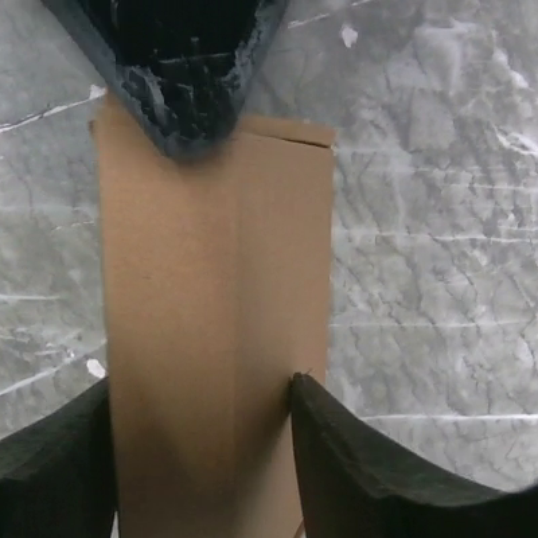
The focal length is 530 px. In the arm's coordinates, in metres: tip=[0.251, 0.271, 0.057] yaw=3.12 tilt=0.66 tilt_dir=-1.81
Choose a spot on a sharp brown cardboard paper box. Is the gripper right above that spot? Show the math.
Sharp brown cardboard paper box: pixel (215, 242)
Where the gripper would land: (208, 385)
Gap right in the image ≈ -0.002 m
Gap up in the image ≈ 0.043 m
Image right, in the arm's axes = (cos(yaw), sin(yaw)) = (cos(3.12), sin(3.12)) = (-1.000, 0.022)
Image up, in the arm's axes = (-sin(yaw), cos(yaw)) = (-0.022, -1.000)
Move = gap right × image right + gap up × image up = -0.002 × (-1.000, 0.022) + 0.043 × (-0.022, -1.000) = (0.001, -0.043) m
Goal = tip + move = (0.251, 0.271) + (0.001, -0.043) = (0.252, 0.228) m
Distance to move = √(0.001² + (-0.043)²) = 0.043 m
Lined up (within 0.02 m)? 0.043 ≥ 0.02, so no
